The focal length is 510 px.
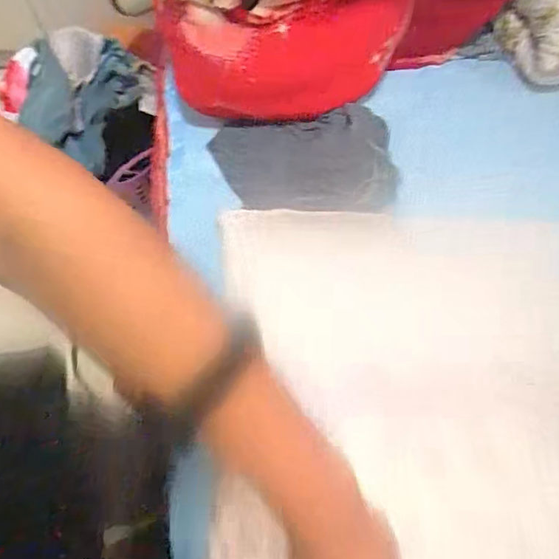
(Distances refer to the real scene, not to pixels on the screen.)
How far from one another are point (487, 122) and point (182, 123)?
0.713 m

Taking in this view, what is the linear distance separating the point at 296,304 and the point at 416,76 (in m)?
0.603

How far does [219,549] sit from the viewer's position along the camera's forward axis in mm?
802

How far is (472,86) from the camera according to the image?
44.43 inches

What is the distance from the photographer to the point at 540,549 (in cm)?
80.0

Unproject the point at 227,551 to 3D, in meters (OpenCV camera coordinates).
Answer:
(-0.078, 0.416, 0.800)

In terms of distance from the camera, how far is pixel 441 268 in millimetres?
906

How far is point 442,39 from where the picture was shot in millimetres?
1172

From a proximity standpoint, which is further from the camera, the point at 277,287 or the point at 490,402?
the point at 277,287

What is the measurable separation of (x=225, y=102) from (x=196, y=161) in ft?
0.455

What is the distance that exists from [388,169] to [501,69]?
395mm

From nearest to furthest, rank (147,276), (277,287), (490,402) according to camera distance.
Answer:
(147,276), (490,402), (277,287)

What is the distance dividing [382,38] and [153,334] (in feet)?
2.977

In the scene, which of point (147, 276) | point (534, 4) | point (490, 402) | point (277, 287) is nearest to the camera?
point (147, 276)

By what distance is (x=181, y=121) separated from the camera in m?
1.091

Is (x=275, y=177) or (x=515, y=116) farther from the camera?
(x=515, y=116)

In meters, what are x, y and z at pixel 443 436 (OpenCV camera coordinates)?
(0.277, 0.265, 0.858)

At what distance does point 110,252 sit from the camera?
252 millimetres

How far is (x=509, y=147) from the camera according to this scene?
3.948ft

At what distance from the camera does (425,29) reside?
1162 millimetres

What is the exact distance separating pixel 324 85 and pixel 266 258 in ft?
1.236

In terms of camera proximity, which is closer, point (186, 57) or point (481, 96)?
point (186, 57)

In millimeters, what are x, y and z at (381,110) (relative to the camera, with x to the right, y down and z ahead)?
(239, -397, 1162)
